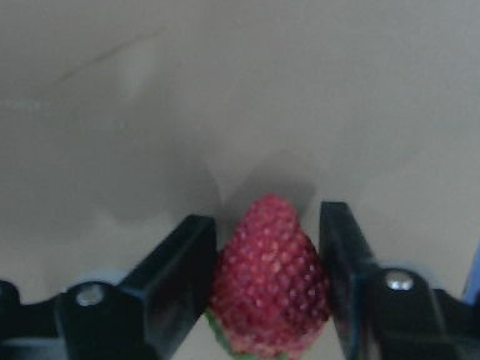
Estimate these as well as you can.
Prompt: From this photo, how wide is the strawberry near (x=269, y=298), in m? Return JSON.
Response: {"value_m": 0.029}

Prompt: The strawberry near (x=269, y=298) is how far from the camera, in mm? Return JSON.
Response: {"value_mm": 131}

